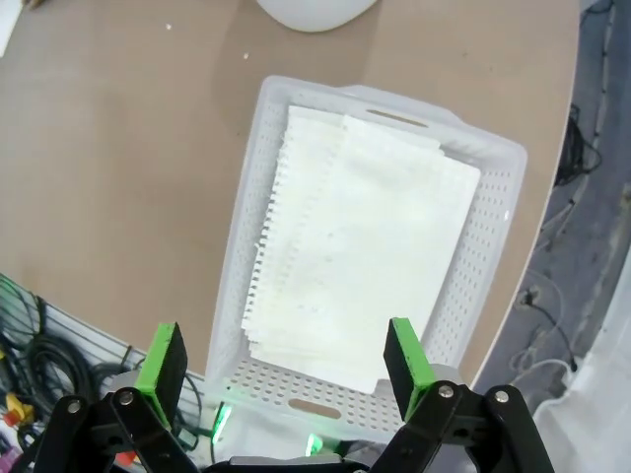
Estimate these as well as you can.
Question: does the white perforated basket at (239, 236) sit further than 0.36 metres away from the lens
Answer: no

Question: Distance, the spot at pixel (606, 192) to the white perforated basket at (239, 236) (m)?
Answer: 1.486 metres

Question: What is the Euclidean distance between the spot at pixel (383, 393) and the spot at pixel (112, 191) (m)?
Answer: 0.377 metres

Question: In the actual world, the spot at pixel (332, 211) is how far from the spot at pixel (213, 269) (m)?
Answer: 0.139 metres

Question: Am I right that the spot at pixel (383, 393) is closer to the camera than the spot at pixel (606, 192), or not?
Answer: yes

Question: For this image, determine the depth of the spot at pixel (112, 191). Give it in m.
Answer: 0.358 metres

